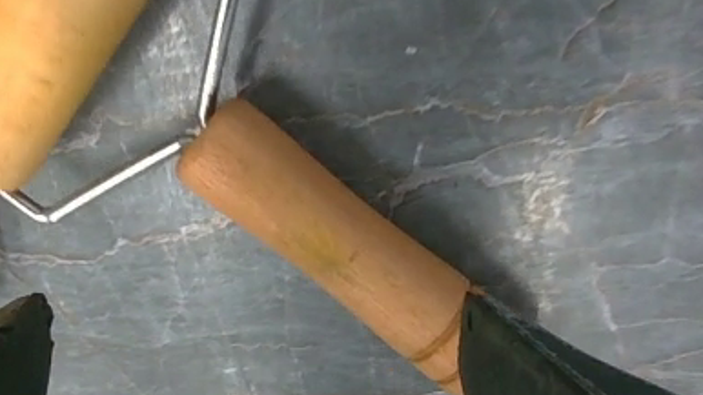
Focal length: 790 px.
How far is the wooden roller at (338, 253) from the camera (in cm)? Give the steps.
Real span ≈ 2.5 cm
Endpoints: (316, 281), (373, 210)
Span in pixels = √((373 − 316)² + (281 − 210)²) = 91 px
Depth = focal length × real span / span in pixels = 790 × 2.5 / 91 = 21.7 cm
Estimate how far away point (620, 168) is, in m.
0.208
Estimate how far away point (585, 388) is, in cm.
9.6
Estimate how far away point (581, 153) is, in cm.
20.9
